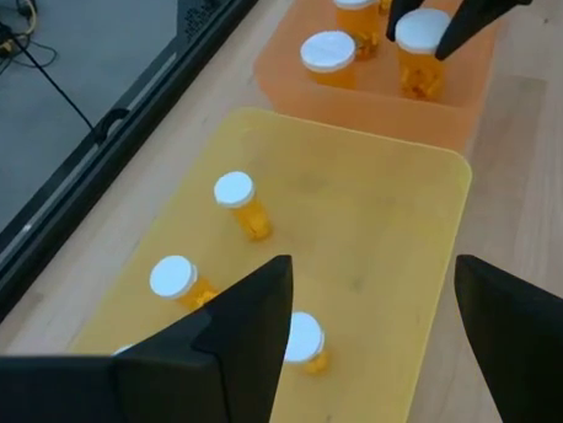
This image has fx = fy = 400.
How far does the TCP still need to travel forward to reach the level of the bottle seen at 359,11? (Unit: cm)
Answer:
Around 30.6 cm to go.
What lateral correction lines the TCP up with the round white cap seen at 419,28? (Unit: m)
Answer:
It comes to 0.052 m right.
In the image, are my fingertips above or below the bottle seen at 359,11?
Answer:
In the image, the fingertips are below the bottle seen at 359,11.
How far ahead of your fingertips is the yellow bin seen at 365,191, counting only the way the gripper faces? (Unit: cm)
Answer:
Around 21.3 cm forward.
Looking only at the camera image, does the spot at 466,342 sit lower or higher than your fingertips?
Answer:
The spot at 466,342 is lower in the camera image.
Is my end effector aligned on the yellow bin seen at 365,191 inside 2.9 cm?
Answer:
no
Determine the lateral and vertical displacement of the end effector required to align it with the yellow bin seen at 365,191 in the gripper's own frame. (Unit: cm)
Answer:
Move the gripper 1.0 cm right and 4.5 cm down.
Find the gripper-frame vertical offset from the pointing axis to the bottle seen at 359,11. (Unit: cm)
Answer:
The up/down move of the end effector in its own frame that lines it up with the bottle seen at 359,11 is 9.8 cm up.
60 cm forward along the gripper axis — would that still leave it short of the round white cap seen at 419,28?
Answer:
no
